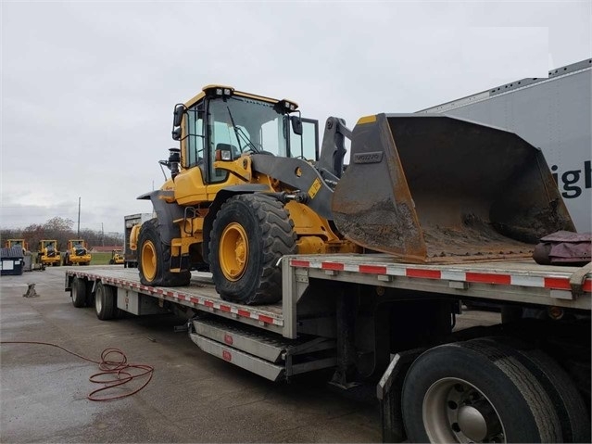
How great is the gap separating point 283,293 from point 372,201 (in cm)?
121

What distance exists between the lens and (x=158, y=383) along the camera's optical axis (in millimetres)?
5398

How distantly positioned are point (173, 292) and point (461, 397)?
4.69m

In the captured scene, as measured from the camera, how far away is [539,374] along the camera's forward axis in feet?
8.39

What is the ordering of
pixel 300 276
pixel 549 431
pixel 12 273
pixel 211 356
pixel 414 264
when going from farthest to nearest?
pixel 12 273
pixel 211 356
pixel 300 276
pixel 414 264
pixel 549 431

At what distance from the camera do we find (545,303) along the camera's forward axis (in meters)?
2.34

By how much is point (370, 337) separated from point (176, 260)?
162 inches

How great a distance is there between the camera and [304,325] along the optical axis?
4.18 metres

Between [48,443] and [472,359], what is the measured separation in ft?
11.4

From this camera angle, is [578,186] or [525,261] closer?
[525,261]

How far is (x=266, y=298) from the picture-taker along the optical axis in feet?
16.3

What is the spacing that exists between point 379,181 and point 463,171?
1109 millimetres

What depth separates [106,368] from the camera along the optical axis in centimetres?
611

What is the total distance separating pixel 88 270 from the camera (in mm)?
12516

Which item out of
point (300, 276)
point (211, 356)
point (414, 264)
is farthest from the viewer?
point (211, 356)

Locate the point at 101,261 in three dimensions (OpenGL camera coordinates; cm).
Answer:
(-1915, -392, -4509)

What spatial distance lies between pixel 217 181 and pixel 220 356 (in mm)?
2712

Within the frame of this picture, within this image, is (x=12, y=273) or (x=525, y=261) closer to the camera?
(x=525, y=261)

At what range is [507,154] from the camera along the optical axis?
4367 millimetres

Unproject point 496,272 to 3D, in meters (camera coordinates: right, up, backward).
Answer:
(1.11, -0.28, -2.54)

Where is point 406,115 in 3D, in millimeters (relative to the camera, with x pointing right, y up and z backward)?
(872, 843, -3625)

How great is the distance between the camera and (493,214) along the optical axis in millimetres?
4551

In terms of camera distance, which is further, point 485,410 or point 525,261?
point 525,261
